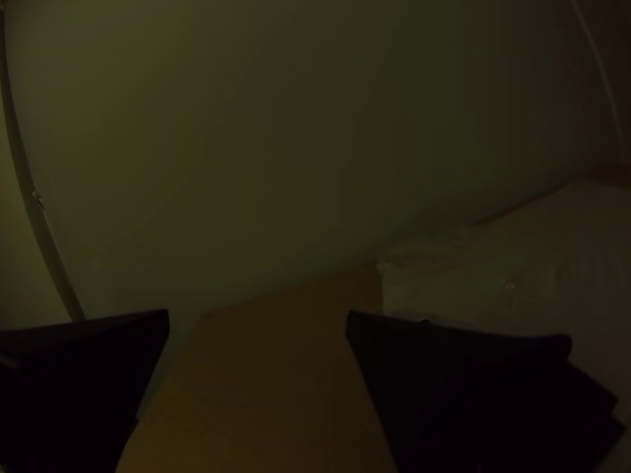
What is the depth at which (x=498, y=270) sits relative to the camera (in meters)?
0.357

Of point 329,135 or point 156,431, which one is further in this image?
point 329,135

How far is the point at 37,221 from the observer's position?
496 millimetres

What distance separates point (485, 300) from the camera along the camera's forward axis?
31.1 centimetres

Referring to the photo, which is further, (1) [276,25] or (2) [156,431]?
(1) [276,25]

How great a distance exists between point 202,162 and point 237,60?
8.20 inches

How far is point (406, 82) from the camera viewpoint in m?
0.530

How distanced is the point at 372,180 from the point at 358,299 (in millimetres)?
249

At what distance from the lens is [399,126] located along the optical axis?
1.811 ft

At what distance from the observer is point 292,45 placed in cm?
48.4

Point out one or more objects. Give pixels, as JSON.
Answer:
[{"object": "shirt", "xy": [611, 263]}]

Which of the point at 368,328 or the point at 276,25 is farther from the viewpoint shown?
the point at 276,25

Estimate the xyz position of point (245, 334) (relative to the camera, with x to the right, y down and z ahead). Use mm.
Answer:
(-99, 145, 423)

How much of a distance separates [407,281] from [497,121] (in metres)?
0.459

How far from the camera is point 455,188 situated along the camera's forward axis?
59.5cm

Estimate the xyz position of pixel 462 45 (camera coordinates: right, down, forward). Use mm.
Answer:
(350, -414, 517)

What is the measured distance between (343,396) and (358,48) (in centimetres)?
56.8

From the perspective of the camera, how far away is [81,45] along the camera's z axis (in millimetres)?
405
